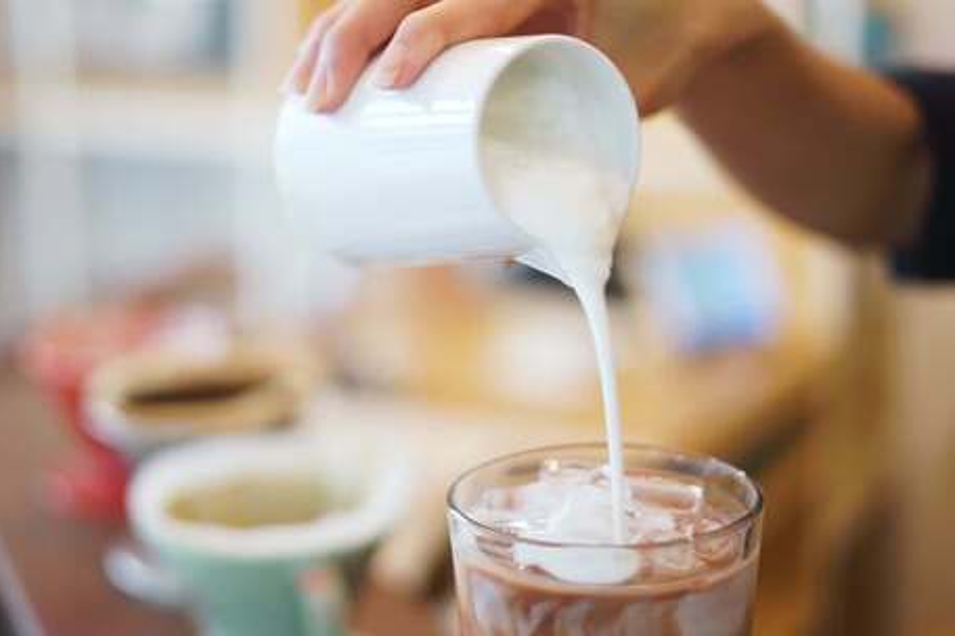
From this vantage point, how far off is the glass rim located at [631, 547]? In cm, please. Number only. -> 53
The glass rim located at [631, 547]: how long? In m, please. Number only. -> 0.08
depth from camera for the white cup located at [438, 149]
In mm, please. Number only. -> 570
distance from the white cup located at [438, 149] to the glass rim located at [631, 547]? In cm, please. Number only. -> 11
